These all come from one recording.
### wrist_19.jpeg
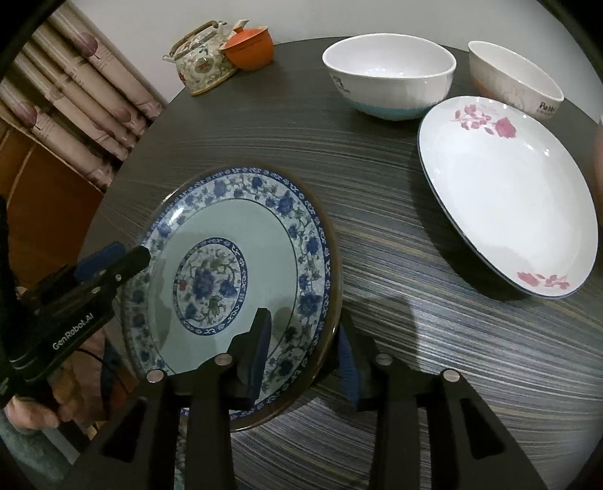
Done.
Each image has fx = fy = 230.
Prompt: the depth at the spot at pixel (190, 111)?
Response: 12.2 in.

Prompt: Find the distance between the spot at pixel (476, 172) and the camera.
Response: 5.0 in.

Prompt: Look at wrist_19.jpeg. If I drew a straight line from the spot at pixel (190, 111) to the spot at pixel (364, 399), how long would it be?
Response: 17.2 in.

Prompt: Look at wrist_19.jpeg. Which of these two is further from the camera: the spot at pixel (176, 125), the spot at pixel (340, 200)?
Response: The spot at pixel (176, 125).

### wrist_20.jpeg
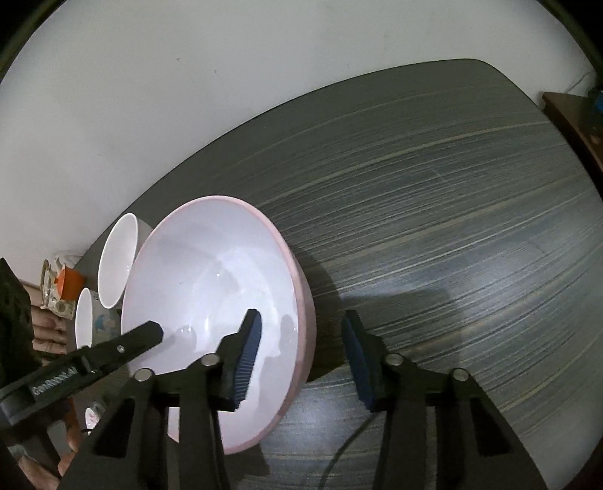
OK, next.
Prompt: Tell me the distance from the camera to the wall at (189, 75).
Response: 7.6 in.

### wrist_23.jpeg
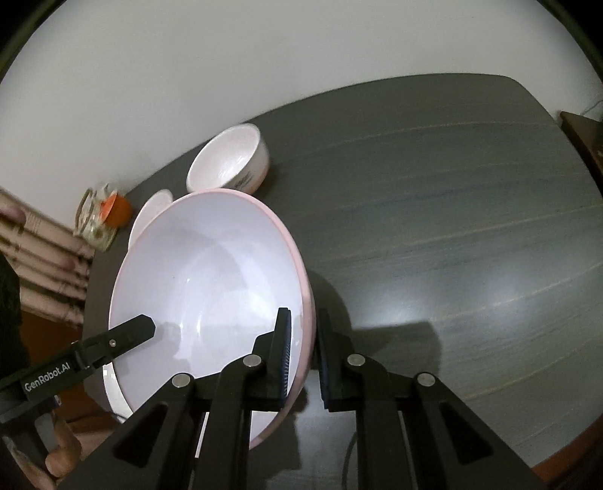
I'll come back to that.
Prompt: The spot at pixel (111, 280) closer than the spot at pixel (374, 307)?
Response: No.

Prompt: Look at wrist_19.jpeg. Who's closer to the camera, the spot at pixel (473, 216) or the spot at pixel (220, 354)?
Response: The spot at pixel (220, 354).

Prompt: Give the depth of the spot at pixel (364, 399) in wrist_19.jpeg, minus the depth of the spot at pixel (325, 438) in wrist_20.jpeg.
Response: -2.8 in.

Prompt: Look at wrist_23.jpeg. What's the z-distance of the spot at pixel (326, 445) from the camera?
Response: 6.5 in.

